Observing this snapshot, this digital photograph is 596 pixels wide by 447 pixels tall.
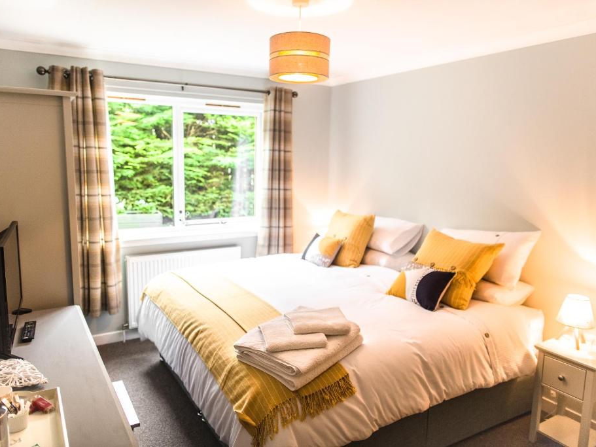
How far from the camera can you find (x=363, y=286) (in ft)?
9.93

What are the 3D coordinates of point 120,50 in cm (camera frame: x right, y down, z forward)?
(-142, -137, 344)

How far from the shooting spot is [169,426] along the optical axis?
101 inches

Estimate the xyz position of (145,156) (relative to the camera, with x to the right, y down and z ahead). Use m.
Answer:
(-1.38, -0.60, 3.90)

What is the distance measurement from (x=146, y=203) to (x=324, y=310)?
233 cm

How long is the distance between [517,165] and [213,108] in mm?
2650

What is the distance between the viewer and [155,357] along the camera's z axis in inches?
136

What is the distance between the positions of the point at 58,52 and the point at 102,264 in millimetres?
1666

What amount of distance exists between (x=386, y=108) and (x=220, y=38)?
167 centimetres

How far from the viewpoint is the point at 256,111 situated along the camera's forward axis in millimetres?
4388

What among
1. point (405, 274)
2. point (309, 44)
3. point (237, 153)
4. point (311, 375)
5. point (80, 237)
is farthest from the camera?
point (237, 153)

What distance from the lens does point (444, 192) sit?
355 centimetres

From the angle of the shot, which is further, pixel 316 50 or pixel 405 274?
pixel 405 274

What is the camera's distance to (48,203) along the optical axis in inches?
91.6

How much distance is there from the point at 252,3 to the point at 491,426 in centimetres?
275

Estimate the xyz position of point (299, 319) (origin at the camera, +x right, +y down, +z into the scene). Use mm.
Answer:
(9, 468, 2140)

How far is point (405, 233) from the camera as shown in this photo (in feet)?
12.0

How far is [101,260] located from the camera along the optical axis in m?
3.48

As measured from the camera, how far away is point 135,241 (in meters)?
3.75

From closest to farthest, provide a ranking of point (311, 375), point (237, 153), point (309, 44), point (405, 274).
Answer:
point (311, 375)
point (309, 44)
point (405, 274)
point (237, 153)

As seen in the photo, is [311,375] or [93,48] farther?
[93,48]

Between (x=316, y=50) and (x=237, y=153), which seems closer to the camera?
(x=316, y=50)

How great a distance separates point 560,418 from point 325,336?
1.79m
